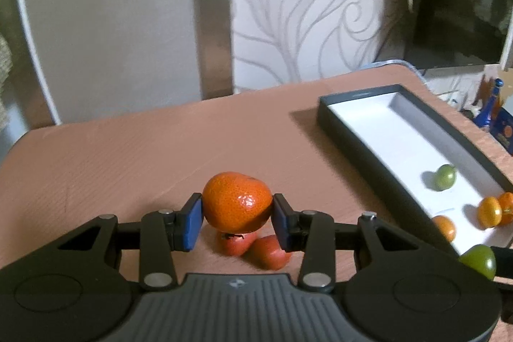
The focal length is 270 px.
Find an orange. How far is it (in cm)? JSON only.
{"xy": [237, 203], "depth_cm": 13.0}
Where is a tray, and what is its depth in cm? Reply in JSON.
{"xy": [395, 139], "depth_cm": 33.5}
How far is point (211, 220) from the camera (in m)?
0.134
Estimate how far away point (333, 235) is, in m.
0.083
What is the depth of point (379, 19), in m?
0.566
